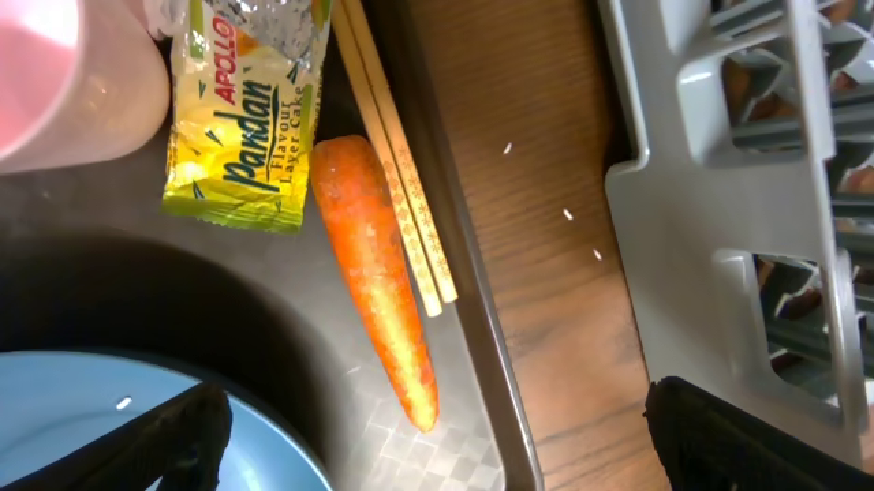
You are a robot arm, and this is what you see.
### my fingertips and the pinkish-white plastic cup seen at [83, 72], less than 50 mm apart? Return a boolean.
False

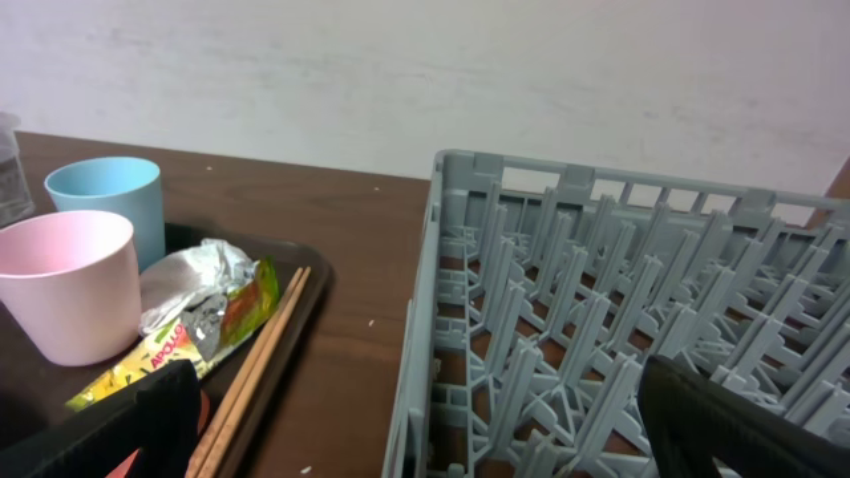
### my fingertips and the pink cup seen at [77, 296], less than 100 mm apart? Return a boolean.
False

